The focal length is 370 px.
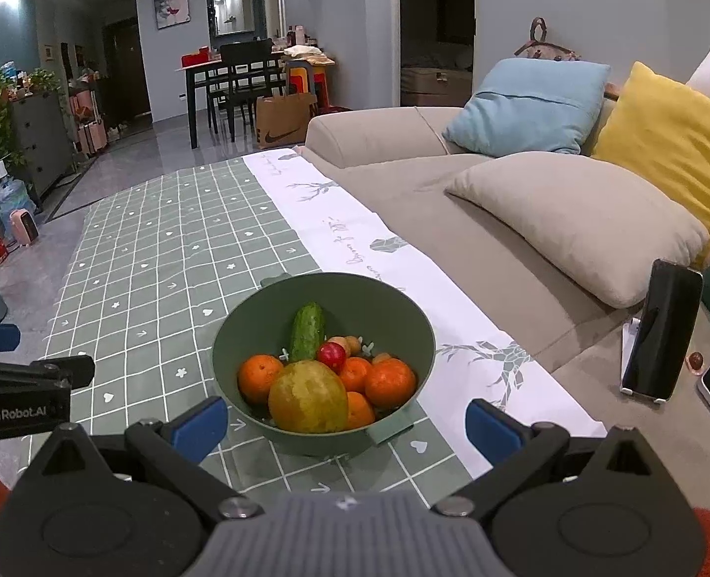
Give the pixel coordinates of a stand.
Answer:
(627, 343)

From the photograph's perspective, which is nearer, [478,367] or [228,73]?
[478,367]

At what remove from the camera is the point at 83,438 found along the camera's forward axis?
6.4 centimetres

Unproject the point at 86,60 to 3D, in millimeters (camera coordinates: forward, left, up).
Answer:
(3471, 3788, 3372)

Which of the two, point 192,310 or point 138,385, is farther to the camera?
point 192,310

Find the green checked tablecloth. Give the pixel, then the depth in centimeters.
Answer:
[156,257], 59.0 centimeters

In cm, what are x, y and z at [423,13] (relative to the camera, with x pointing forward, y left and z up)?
(363.8, -86.5, 347.2)

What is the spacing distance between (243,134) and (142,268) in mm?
2847

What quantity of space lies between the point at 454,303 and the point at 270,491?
32.4 cm

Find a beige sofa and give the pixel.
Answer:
(419, 189)

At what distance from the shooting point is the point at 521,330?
0.443 metres

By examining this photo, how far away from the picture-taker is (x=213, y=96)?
2.936 metres

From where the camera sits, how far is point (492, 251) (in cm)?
57.0

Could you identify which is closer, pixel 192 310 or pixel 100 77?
pixel 192 310

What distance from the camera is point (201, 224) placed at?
0.676 m

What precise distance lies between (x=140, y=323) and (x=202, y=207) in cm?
36.7

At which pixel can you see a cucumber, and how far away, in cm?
[307, 330], 36.5 cm

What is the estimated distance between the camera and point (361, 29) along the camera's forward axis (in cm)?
208.4

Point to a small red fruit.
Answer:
[332, 355]

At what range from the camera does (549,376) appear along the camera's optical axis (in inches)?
14.54

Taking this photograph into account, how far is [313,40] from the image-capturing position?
9.152 feet

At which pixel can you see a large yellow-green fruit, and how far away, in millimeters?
(307, 397), 258 millimeters

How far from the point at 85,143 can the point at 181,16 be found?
1955 millimetres
